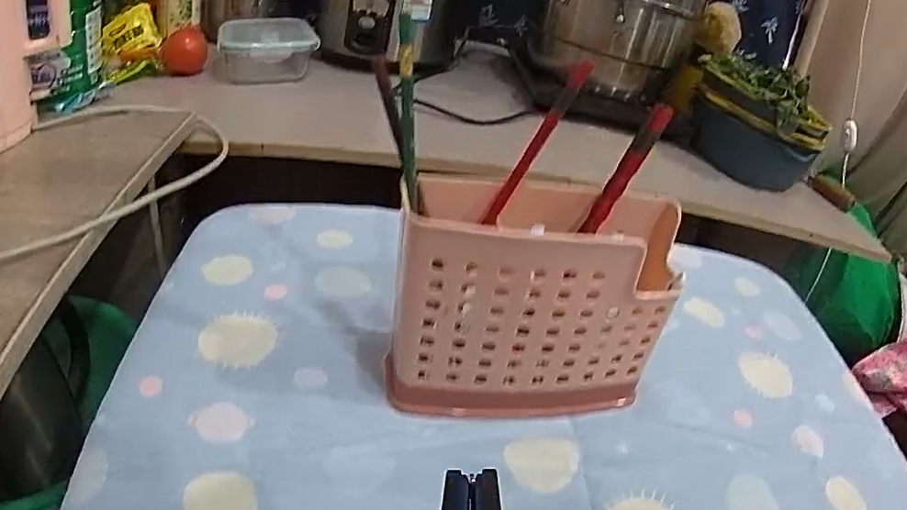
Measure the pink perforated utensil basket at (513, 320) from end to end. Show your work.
Physical size ~ 15.9 cm
Endpoints: (528, 416), (544, 183)
Size in the image = sqrt((544 - 528)**2 + (416 - 183)**2) = 234 px
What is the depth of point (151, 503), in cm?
28.5
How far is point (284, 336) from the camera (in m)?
0.41
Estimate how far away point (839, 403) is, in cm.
46.3
